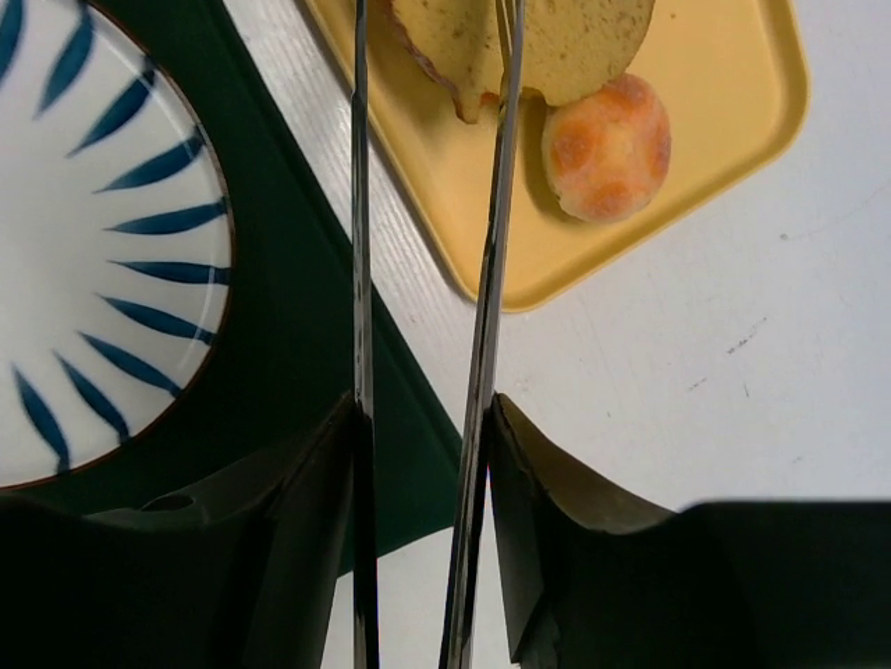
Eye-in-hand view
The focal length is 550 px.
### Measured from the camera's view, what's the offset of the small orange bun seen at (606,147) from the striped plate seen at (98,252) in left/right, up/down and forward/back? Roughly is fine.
211 mm right, 50 mm up and 21 mm forward

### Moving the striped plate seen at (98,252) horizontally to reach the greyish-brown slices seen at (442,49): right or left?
Right

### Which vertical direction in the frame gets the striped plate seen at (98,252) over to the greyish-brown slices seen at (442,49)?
Up

